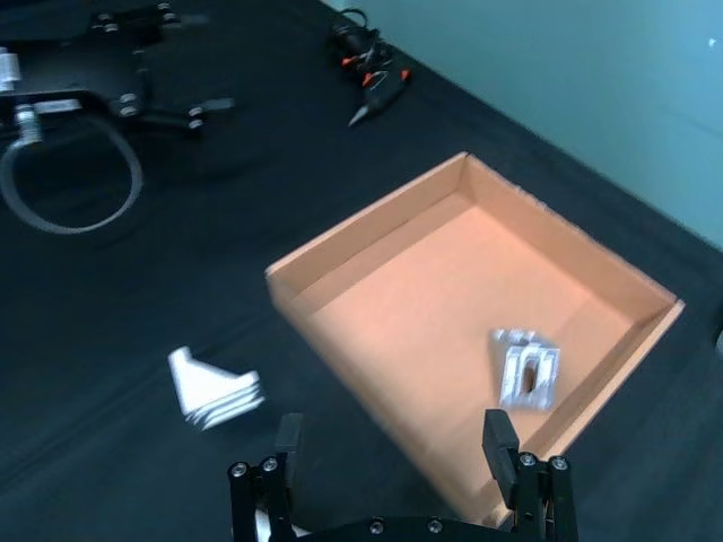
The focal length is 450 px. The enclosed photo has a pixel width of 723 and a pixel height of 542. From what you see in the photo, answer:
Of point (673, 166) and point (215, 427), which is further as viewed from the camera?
point (673, 166)

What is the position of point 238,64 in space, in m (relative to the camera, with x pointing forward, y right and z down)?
(0.517, -0.142, -0.242)

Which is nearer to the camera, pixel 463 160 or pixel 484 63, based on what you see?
pixel 463 160

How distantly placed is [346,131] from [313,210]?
0.380 feet

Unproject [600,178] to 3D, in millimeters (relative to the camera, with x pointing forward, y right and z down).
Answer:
(432, 234, -91)

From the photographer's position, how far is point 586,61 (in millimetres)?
659

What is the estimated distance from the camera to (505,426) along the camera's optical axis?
15.0cm

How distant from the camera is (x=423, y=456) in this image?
0.251 m

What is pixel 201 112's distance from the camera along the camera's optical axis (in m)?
0.305

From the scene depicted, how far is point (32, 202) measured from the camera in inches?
14.68

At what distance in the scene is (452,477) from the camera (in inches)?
9.16

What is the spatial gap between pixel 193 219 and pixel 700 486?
40.3cm

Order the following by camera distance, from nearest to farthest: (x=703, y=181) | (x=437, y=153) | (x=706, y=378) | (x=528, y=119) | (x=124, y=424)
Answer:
(x=124, y=424)
(x=706, y=378)
(x=437, y=153)
(x=703, y=181)
(x=528, y=119)

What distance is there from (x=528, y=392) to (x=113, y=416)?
0.861 ft

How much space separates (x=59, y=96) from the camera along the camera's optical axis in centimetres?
28.2

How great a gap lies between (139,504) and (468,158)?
0.340 meters

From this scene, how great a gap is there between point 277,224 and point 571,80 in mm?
574

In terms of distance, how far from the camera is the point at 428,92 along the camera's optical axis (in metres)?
0.506

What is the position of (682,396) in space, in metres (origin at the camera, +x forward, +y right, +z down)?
(0.303, 0.222, 0.086)

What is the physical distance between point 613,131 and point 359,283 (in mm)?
566

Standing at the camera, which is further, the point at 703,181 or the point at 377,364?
the point at 703,181

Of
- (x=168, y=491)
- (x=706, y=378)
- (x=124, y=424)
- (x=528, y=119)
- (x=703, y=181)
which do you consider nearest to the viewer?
(x=168, y=491)

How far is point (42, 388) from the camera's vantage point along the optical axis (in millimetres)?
282
